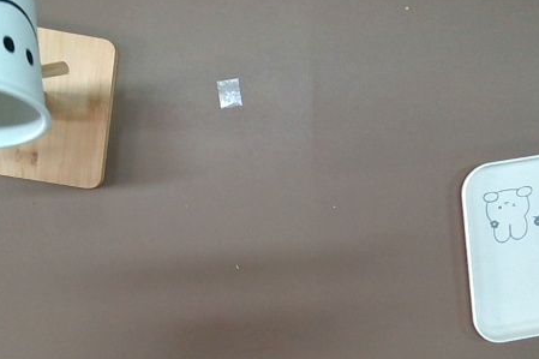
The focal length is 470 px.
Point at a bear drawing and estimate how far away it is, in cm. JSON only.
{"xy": [509, 204], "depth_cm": 54.7}
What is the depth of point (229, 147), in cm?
52.1
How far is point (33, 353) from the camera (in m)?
0.545
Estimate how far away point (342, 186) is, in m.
0.535
